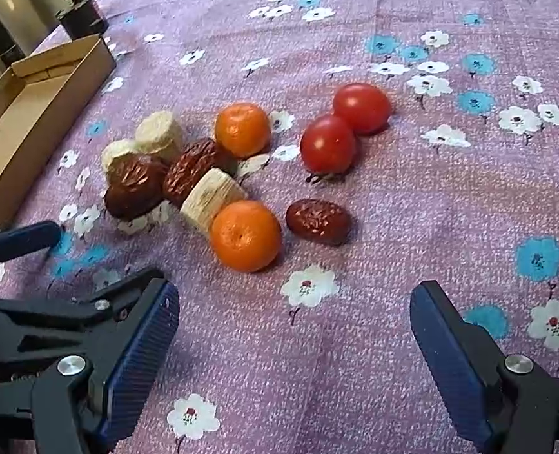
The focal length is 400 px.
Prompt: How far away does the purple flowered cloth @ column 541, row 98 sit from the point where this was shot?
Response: Around 19.7 cm.

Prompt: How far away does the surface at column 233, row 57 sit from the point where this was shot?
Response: Around 30.4 cm.

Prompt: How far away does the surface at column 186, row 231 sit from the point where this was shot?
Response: Around 21.9 cm.

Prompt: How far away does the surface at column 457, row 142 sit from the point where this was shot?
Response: Around 20.1 cm.

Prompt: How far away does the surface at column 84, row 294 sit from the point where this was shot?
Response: Around 21.9 cm.

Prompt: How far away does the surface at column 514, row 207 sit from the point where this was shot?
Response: Around 17.0 cm.

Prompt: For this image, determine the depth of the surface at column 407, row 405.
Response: Around 14.4 cm.

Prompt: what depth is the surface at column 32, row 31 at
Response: Around 154.6 cm.

